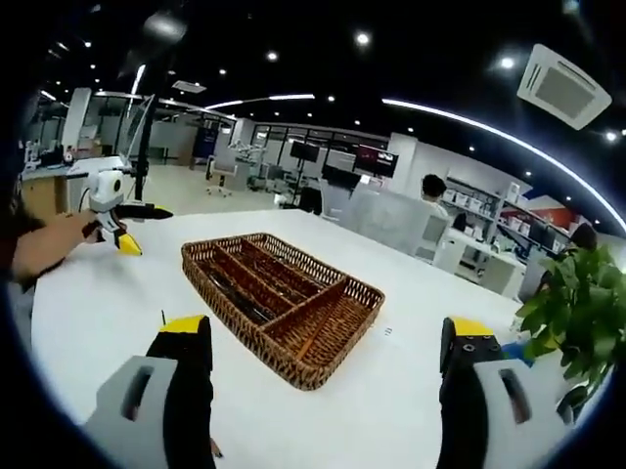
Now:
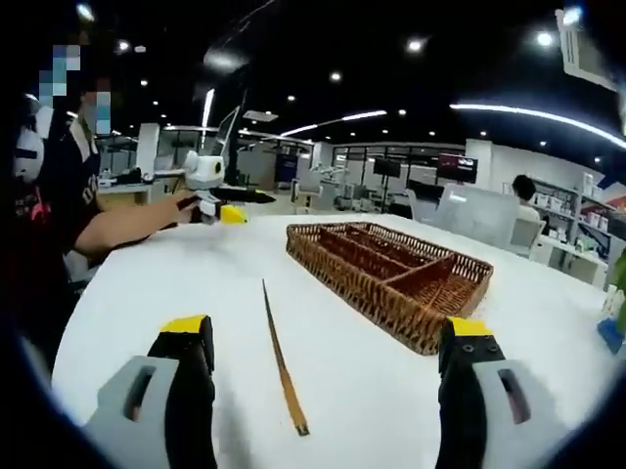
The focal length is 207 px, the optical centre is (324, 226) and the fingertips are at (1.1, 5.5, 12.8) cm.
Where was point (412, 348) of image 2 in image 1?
[292, 384]
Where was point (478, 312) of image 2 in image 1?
[366, 338]
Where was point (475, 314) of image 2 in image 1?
[362, 341]
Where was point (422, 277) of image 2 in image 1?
[307, 308]
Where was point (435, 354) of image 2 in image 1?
[314, 389]
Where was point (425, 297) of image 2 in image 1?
[310, 328]
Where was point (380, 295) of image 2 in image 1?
[260, 340]
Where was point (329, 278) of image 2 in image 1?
[219, 309]
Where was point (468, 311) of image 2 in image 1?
[354, 341]
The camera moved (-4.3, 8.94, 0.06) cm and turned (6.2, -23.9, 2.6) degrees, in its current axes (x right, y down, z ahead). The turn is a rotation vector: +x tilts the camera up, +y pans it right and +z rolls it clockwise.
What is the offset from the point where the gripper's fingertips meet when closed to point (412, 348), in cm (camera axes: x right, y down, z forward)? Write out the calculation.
Match in image 1: (292, 384)
Lens distortion: too large to triangulate
Depth ≈ 17.4 cm
Right of the camera ≈ 9.2 cm
Down from the camera ≈ 12.7 cm
From the fingertips = (right, down, depth) - fingertips = (9.2, 12.7, 17.4) - (1.1, 5.5, 12.8) = (8.1, 7.2, 4.6) cm
Is that point where the fingertips would close? no
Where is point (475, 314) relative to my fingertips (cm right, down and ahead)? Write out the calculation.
Match in image 1: (362, 341)
Lens distortion: large, but it has little effect on this depth
Corrected for the turn = (362, 341) rotated by (-6.2, 23.9, -2.6) degrees = (481, 396)
Parallax in y = 396 - 314 = 82 px
Pixels from centre = 396 - 226 = 170 px
Depth = (focal length · move down - pixels from centre · move ahead) / parallax = (207 · 8.94 - 170 · 0.06) / 82 = (1850.58 - 10.2) / 82 = 1840.38 / 82 = 22.4 cm
Right of the camera ≈ 22.4 cm
Down from the camera ≈ 12.9 cm
From the fingertips = (right, down, depth) - fingertips = (22.4, 12.9, 22.4) - (1.1, 5.5, 12.8) = (21.3, 7.4, 9.6) cm
Is that point where the fingertips would close? no
